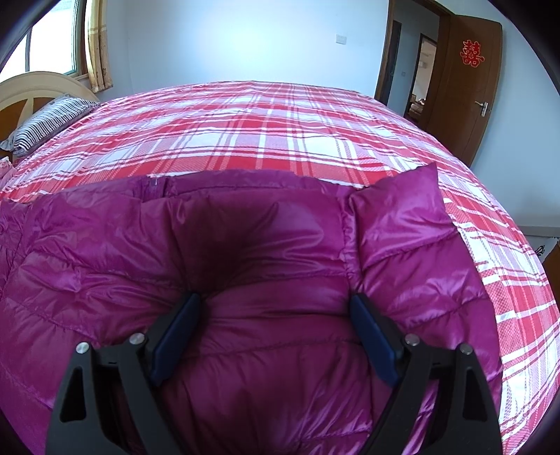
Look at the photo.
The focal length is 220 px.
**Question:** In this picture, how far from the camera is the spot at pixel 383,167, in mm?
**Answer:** ~249 mm

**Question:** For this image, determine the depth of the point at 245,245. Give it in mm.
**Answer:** ~110 mm

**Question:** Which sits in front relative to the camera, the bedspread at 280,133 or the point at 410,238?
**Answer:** The point at 410,238

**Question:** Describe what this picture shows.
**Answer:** A puffy purple quilted item lies across a bed with a red and white patterned cover, with two dark gripper fingers in front and a doorway in the background.

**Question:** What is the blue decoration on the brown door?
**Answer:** The decoration on the brown door is red, not blue.

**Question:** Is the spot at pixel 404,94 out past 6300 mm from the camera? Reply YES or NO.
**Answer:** NO

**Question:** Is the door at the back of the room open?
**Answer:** Yes, it is open.

